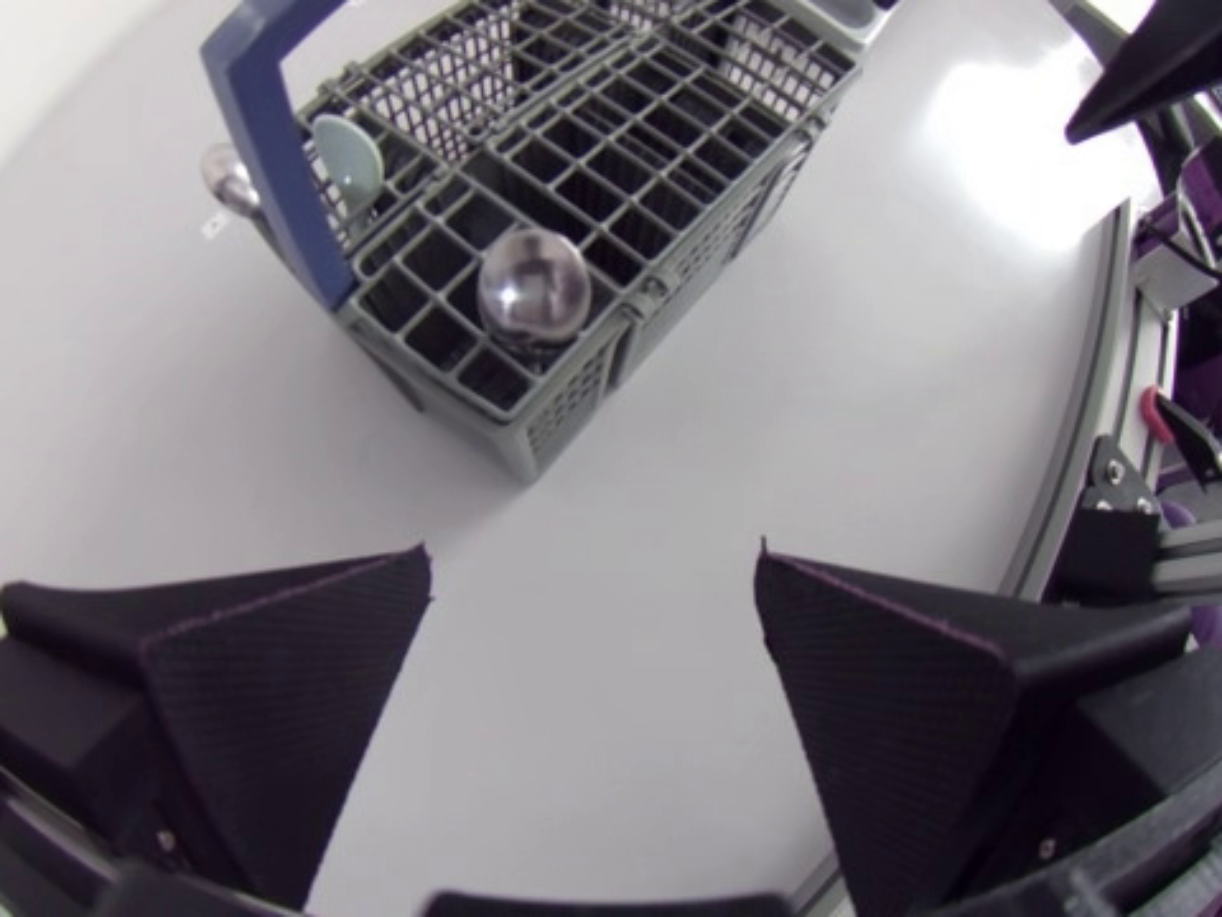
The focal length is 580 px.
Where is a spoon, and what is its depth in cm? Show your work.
Pixel: (533, 284)
Opposite edges: (534, 230), (534, 347)
Apparent size = 347 - 230 = 117 px
Physical size ≈ 3.0 cm
Distance = focal length * physical size / apparent size = 580 * 3.0 / 117 = 14.9 cm
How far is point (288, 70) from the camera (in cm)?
32.5
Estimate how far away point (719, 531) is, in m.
0.264
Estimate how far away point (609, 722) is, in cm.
23.7
